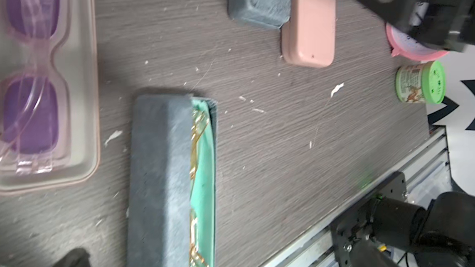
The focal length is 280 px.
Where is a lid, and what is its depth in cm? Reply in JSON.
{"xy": [434, 82], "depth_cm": 46.2}
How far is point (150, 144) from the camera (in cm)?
18.5
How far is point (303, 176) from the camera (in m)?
0.36
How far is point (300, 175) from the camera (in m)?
0.35
